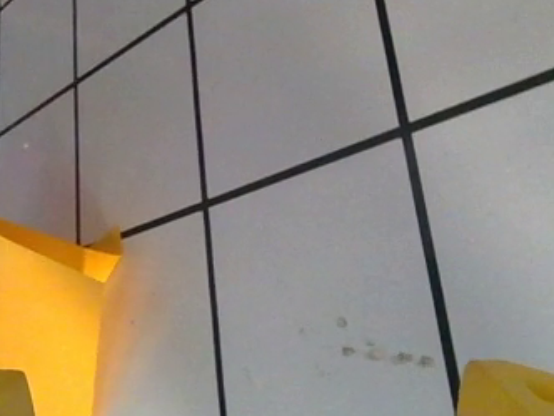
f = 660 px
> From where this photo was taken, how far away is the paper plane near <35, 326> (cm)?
Approximately 30.8 cm.
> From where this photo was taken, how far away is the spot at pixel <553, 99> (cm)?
Approximately 19.5 cm.
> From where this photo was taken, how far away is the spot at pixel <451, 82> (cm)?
Approximately 21.6 cm.
